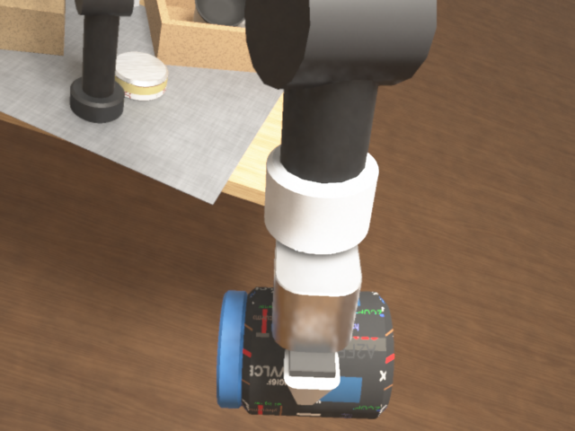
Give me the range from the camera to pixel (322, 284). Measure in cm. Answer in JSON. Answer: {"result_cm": 27.6}
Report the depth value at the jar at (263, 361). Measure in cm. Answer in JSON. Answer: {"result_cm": 33.7}
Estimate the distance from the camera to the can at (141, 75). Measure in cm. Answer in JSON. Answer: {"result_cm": 85.8}
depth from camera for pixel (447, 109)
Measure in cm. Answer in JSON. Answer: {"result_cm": 241.1}
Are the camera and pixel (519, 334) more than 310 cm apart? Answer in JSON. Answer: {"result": false}
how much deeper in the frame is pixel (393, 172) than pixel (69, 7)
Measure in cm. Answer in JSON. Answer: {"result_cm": 102.8}
